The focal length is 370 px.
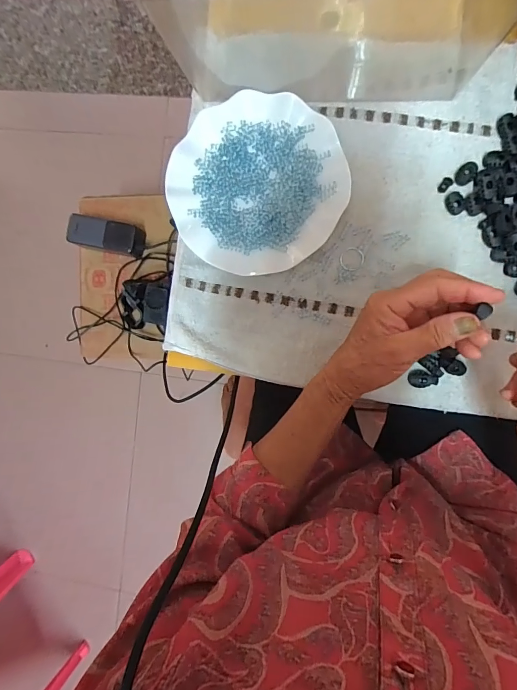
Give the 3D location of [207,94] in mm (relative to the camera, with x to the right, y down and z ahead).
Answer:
(-57, -276, 411)

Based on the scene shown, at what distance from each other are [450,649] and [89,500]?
1315 millimetres

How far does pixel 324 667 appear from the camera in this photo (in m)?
0.229

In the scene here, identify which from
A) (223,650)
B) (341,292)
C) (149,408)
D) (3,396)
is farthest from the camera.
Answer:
(3,396)

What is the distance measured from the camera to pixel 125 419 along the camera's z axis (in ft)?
4.660

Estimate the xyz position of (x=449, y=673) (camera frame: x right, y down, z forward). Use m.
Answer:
(0.116, 0.200, 0.223)

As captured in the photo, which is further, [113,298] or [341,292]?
[113,298]

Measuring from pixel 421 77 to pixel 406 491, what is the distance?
43.1cm

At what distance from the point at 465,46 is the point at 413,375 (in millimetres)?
335

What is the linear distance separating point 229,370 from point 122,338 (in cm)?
36.5

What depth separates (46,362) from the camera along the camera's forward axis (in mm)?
1307

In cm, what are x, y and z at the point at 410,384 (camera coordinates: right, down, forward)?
(16.0, 4.2, 39.0)

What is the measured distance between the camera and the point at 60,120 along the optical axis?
3.426 ft

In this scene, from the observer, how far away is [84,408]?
1.349 meters

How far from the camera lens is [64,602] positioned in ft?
3.957

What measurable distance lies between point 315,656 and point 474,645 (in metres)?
0.102

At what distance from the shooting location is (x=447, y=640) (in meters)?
0.241

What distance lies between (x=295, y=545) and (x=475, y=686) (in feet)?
0.487

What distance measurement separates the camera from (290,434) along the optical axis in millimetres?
351

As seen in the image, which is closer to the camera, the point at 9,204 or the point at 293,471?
the point at 293,471

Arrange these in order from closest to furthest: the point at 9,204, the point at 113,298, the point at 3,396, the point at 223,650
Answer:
the point at 223,650 → the point at 113,298 → the point at 3,396 → the point at 9,204

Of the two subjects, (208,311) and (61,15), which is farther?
(61,15)

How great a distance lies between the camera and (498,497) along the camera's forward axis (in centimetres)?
41.0
